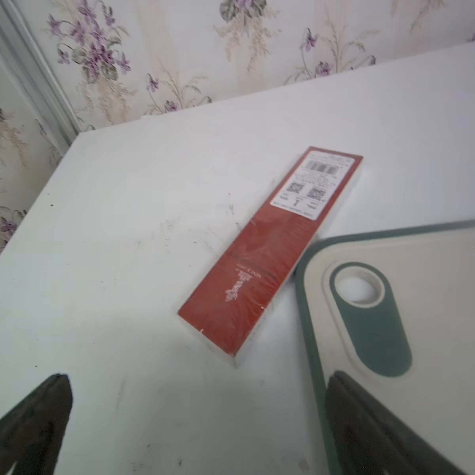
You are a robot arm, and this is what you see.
- Ignore everything else; how wide is the flat red box? In millimetres, please. Answer in JSON.
- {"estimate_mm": 51}
- What's the distance to the flat red box from the camera position? In millimetres, please. Answer in JSON.
- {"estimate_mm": 204}
